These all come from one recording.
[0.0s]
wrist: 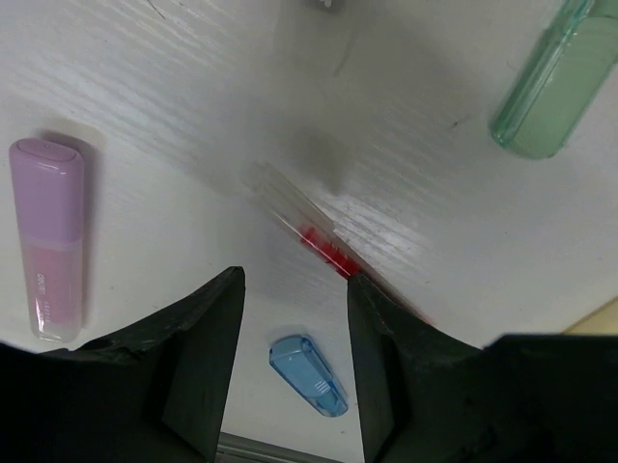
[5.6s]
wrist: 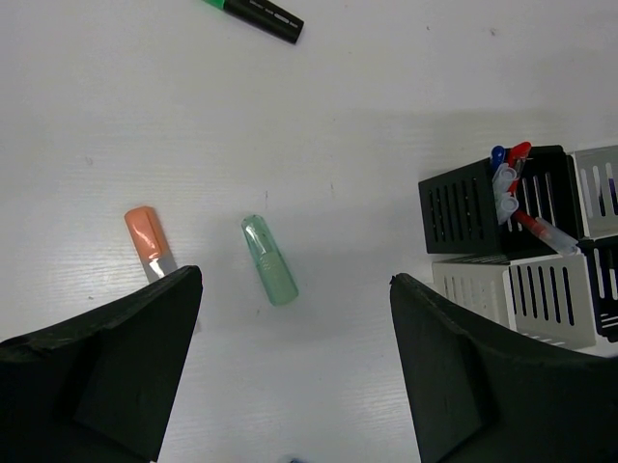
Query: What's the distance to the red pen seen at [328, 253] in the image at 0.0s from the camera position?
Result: Looks like 0.180 m.
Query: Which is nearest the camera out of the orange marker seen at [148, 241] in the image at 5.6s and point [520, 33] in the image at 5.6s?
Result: I'd say the orange marker seen at [148, 241] in the image at 5.6s.
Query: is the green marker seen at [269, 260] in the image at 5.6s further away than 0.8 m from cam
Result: no
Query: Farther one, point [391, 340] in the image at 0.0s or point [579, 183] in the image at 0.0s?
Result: The farther one is point [579, 183] in the image at 0.0s.
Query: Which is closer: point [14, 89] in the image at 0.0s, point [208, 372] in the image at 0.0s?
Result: The nearer one is point [208, 372] in the image at 0.0s.
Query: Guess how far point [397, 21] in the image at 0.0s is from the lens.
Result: About 0.127 m.
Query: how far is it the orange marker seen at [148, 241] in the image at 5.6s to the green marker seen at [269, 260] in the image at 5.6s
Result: 0.103 m or so.
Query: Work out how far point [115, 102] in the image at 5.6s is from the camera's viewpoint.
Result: That's 0.327 m.
